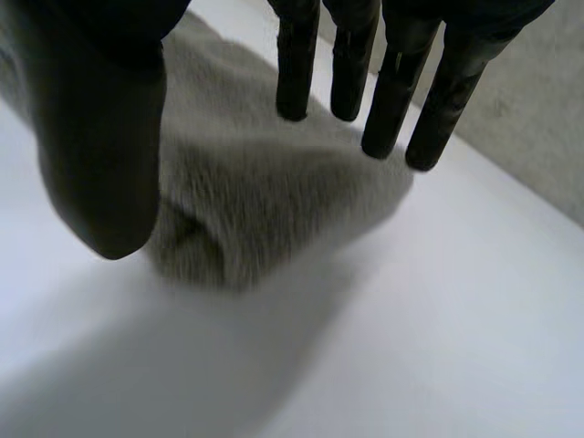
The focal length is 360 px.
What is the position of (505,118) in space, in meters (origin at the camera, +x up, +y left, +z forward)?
(0.161, -0.355, 0.585)

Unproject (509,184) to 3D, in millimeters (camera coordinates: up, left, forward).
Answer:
(48, -339, 548)

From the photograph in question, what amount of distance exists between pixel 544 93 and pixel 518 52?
75 millimetres

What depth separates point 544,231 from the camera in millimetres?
493

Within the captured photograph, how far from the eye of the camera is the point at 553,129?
1.815ft

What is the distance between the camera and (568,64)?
523 mm

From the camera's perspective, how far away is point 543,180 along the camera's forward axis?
0.580 m

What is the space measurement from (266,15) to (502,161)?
0.485 meters

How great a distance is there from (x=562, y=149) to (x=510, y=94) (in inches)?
4.58

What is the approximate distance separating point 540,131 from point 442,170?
0.208m

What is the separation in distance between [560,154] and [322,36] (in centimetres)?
47.3

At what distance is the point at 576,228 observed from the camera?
0.547 m

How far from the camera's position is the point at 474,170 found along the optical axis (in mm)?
535

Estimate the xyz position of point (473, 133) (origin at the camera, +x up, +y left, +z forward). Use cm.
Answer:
(14.3, -31.9, 61.8)

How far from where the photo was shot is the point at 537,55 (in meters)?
0.539

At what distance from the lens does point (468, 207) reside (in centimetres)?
45.8

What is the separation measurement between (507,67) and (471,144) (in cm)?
13.0

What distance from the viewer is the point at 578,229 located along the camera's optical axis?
0.546m
